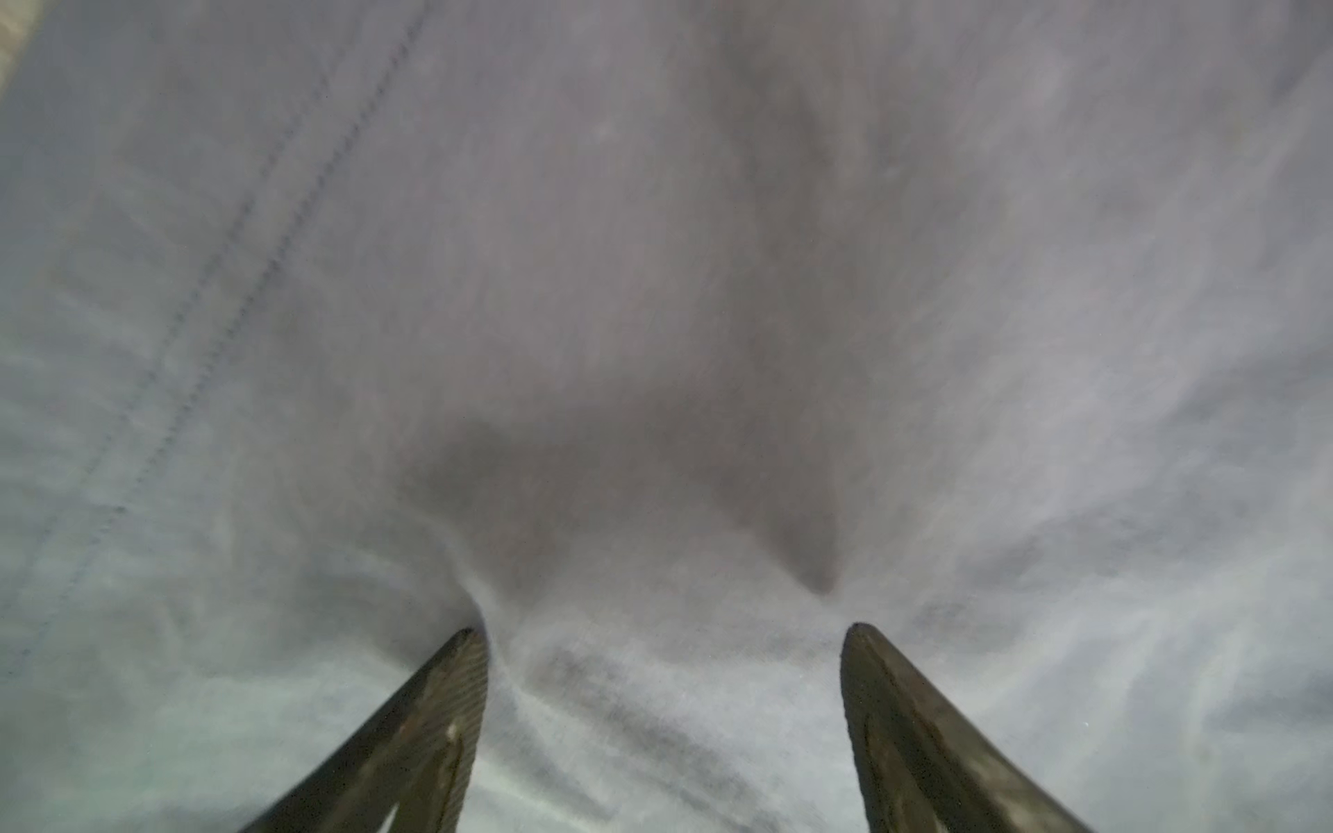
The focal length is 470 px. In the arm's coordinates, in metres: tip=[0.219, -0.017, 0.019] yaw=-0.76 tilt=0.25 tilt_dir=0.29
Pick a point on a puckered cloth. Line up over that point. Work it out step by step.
Puckered cloth: at (648, 289)
Going straight down, the gripper lands at: (654, 624)
Gap right in the picture ≈ 0.000 m
Gap up in the picture ≈ 0.070 m
Picture right, in the arm's axes = (cos(yaw), sin(yaw)) = (cos(-0.76), sin(-0.76)) = (0.725, -0.689)
Picture up, in the arm's axes = (-sin(yaw), cos(yaw)) = (0.689, 0.725)
Move = gap right × picture right + gap up × picture up = 0.000 × (0.725, -0.689) + 0.070 × (0.689, 0.725) = (0.048, 0.051) m
Target = tip + move = (0.219, -0.017) + (0.048, 0.051) = (0.267, 0.034) m
Distance to move = √(0.048² + 0.051²) = 0.070 m
Lined up before the move (within 0.02 m)? 0.070 ≥ 0.02, so no
